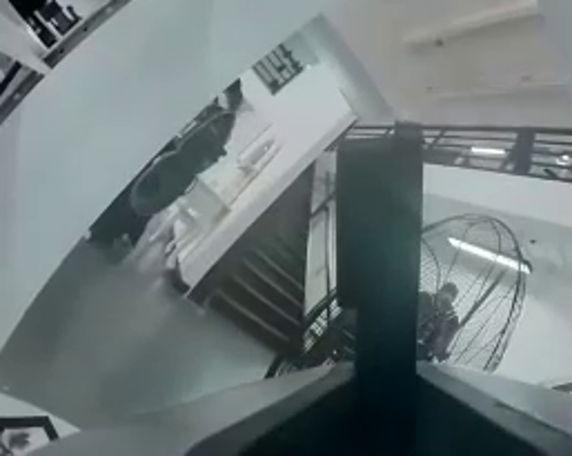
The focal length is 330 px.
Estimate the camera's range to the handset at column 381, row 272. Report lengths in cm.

The camera is 9.2 cm from the handset at column 381, row 272.

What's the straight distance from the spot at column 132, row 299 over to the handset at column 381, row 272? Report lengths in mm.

Roughly 2607 mm.

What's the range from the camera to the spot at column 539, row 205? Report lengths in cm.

I'd estimate 226.9 cm.

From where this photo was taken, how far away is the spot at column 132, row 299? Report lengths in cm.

Around 239.6 cm.

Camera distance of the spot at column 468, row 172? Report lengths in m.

Estimated at 3.092 m.

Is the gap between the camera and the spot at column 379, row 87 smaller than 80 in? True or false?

False.

